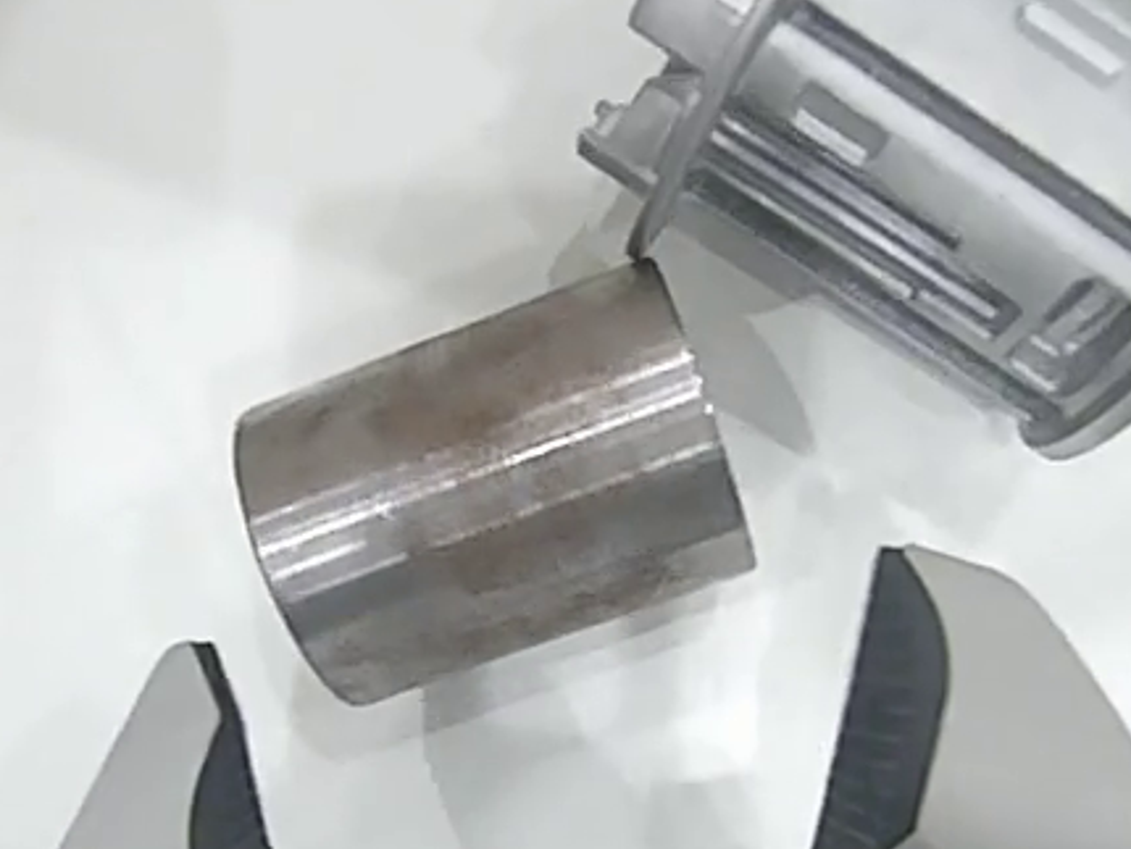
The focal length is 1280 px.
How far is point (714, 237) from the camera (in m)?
0.165
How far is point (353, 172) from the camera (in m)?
0.172
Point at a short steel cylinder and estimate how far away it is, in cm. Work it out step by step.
Pixel: (506, 482)
Edges: (264, 570), (709, 409)
Apparent size = √((709 - 264)² + (570 - 409)²) = 473 px
True size ≈ 5.1 cm
Distance from the camera = focal length × true size / apparent size = 1280 × 5.1 / 473 = 13.8 cm
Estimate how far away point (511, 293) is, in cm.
17.0
